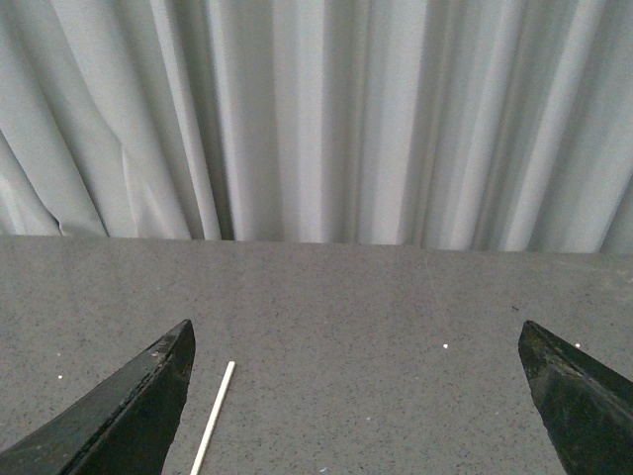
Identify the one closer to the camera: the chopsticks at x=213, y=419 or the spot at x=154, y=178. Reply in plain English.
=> The chopsticks at x=213, y=419 is closest.
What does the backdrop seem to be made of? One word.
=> Fabric
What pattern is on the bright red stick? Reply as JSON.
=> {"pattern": null, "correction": "The stick is white, not red, and looks plain."}
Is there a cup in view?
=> No, there's no cup.
